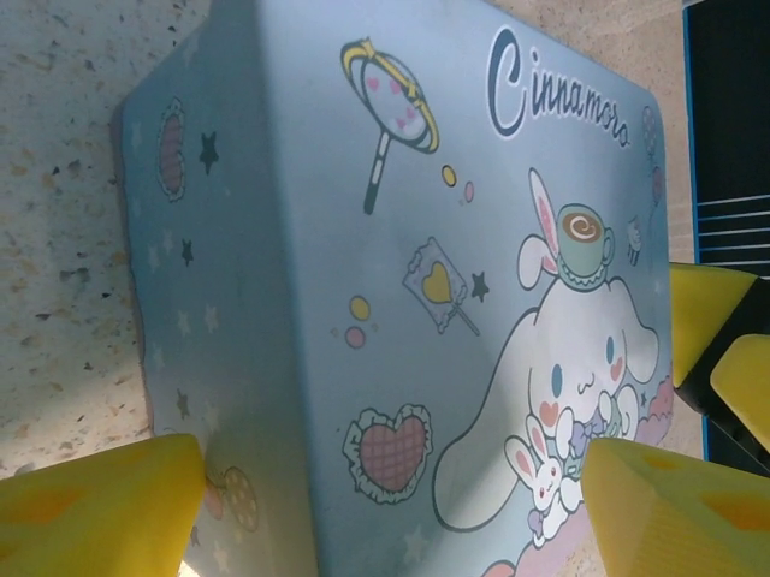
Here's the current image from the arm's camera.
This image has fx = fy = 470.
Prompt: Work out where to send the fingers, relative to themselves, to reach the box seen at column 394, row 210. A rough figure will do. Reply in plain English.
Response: Should be 0 centimetres to the right, 5 centimetres up and 1 centimetre forward.

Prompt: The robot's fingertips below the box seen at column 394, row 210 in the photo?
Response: Yes.

